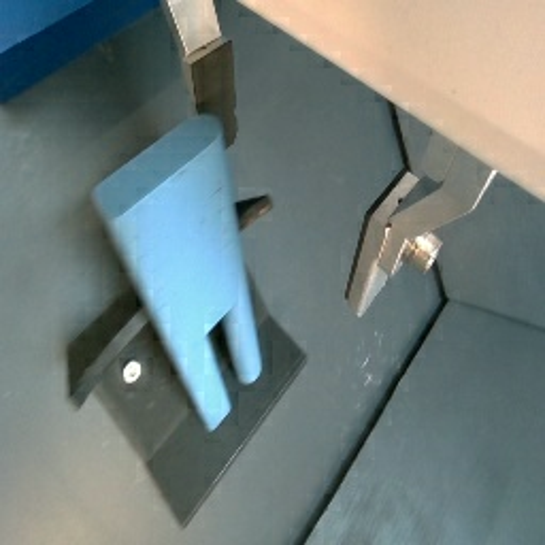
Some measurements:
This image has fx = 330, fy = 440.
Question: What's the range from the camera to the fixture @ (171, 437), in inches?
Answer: Around 8.9 in

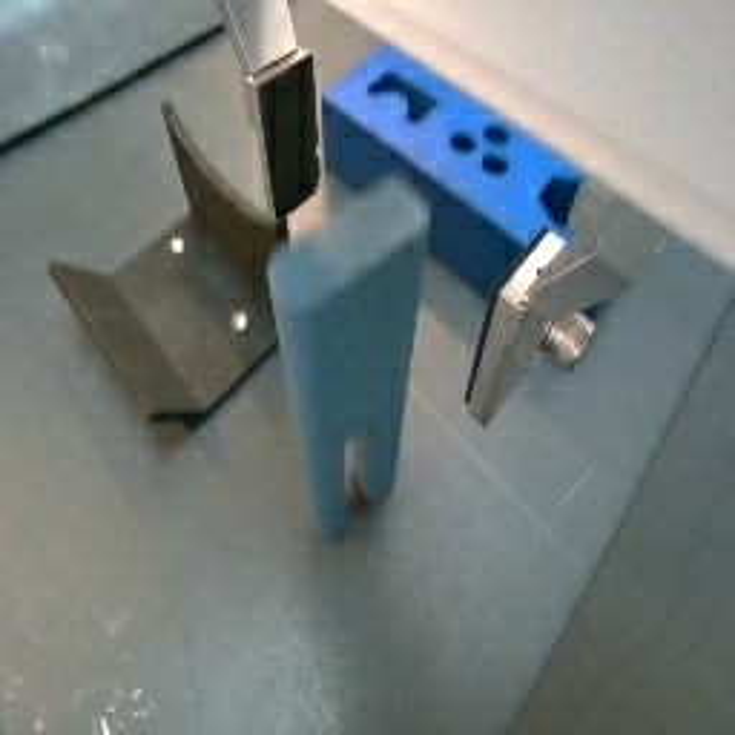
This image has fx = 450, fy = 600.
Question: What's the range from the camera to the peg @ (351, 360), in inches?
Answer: Around 6.0 in

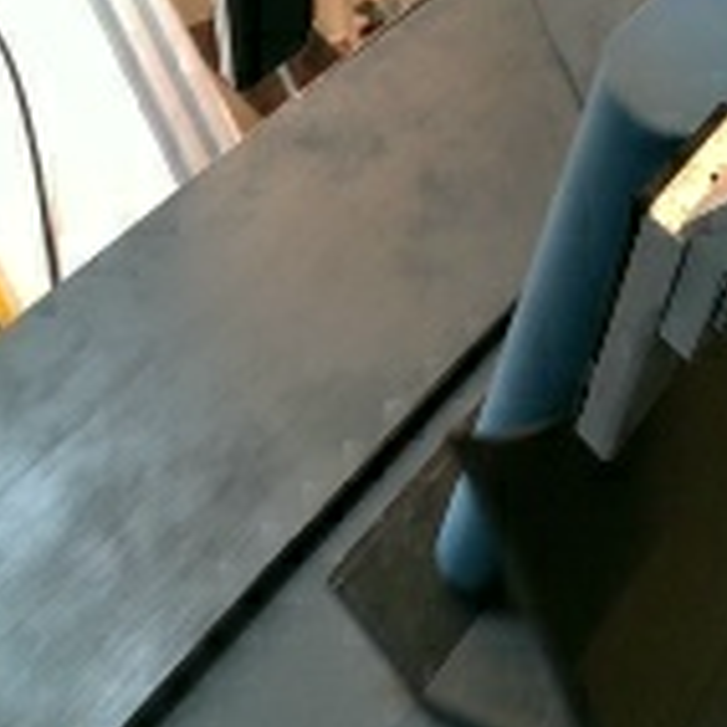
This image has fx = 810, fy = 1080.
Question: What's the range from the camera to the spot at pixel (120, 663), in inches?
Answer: Around 13.7 in

